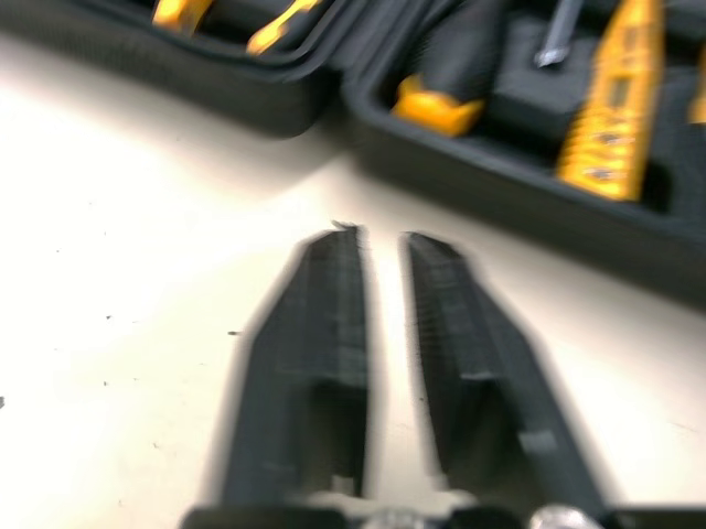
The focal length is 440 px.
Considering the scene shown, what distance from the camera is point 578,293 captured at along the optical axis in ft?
0.429

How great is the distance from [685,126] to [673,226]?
2.04 inches

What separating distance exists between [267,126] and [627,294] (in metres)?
0.133

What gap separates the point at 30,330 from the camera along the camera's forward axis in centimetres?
13.7

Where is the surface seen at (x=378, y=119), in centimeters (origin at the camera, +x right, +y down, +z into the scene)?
(0.8, -4.3, 12.9)

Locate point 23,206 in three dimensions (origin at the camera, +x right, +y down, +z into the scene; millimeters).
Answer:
(-125, -21, 162)

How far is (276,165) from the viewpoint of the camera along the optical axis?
0.158 m

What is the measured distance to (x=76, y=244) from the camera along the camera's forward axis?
15.3 centimetres

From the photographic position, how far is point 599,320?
127mm

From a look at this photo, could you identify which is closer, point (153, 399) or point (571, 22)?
point (153, 399)

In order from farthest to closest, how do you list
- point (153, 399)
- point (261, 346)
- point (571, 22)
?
1. point (571, 22)
2. point (153, 399)
3. point (261, 346)

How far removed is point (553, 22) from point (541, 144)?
2.57 inches

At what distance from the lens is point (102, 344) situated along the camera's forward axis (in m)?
0.134

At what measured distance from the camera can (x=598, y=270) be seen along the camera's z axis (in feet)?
0.440

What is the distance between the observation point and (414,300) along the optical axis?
82 mm

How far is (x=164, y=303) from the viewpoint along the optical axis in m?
0.140

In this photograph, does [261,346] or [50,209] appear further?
[50,209]

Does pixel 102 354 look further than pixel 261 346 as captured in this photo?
Yes

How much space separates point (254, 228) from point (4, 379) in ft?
0.288

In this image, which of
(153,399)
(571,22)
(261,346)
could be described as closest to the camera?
(261,346)

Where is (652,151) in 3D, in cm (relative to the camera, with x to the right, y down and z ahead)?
(9.6, -3.6, 13.8)

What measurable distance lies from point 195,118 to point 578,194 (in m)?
0.139

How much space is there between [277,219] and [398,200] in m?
0.042
